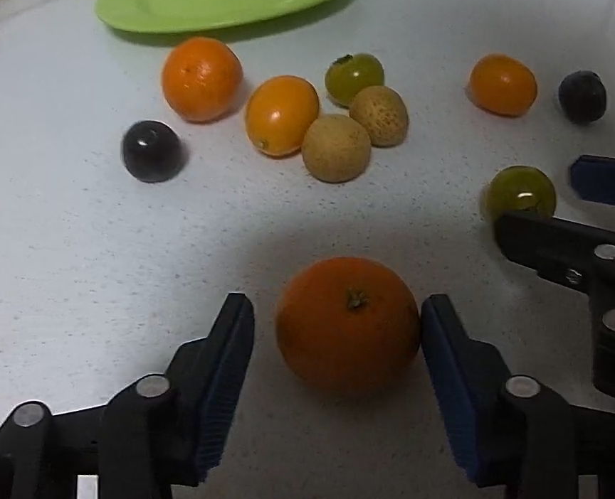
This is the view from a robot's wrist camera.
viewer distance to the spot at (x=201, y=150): 19.7 cm
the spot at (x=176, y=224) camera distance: 17.3 cm
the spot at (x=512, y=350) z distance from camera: 13.4 cm
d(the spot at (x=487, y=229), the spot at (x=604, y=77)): 17.8 cm
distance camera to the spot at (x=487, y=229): 16.3 cm
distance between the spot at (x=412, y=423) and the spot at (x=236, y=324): 6.2 cm
